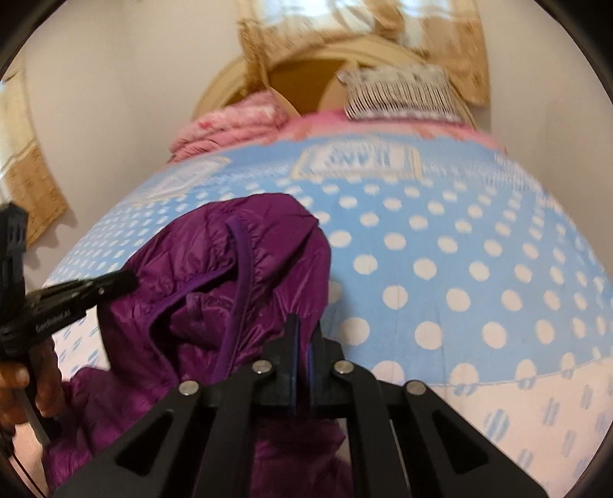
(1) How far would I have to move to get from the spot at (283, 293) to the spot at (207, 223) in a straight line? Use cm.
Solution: 8.6cm
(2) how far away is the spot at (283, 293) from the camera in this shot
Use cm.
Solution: 13.6cm
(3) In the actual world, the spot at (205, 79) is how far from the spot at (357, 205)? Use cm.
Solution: 156.2cm
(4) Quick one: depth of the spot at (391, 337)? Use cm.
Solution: 20.1cm
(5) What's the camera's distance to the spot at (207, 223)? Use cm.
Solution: 17.1cm
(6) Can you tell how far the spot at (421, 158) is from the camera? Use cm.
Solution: 49.4cm
